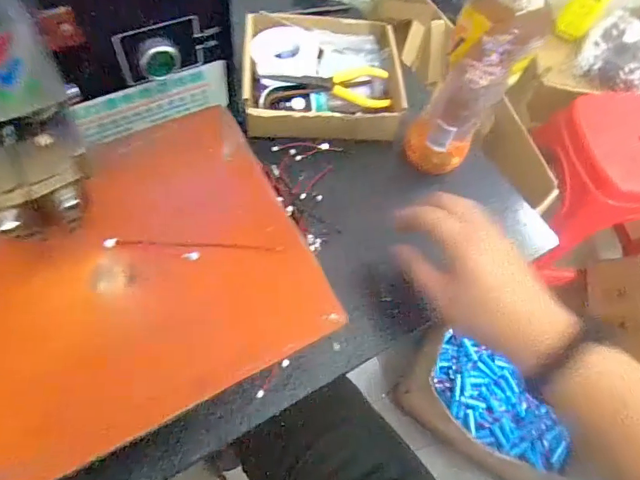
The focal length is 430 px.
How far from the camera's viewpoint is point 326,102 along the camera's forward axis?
470mm

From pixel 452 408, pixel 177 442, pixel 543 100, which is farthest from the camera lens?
pixel 543 100

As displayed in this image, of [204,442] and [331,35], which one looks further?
[331,35]

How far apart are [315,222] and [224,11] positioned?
0.307 metres

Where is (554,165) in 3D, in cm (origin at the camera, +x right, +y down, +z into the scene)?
(49.8, -15.9, 94.0)

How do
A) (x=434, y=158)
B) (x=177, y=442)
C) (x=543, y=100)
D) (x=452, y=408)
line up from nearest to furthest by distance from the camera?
(x=177, y=442), (x=434, y=158), (x=452, y=408), (x=543, y=100)

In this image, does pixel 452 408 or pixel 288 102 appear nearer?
pixel 288 102

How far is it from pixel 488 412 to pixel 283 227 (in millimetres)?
718

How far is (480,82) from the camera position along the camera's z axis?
36.0cm

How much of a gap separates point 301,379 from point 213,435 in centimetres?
8.2

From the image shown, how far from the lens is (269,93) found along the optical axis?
463mm

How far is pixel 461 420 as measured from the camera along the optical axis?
0.829 meters

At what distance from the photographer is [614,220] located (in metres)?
0.912

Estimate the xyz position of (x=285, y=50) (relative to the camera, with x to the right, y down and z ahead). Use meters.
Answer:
(-0.039, -0.210, 0.482)

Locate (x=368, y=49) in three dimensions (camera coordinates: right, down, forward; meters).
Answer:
(0.054, -0.214, 0.488)

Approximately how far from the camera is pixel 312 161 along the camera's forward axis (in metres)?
0.468

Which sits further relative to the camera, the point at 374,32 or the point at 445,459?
the point at 445,459

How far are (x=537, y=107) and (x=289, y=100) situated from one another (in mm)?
738

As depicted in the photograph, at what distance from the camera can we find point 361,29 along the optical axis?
0.500 m

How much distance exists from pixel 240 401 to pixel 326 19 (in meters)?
0.411

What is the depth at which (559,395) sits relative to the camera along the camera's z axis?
30.3 centimetres

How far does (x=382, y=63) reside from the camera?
1.611 feet

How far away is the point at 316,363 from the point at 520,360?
0.523ft
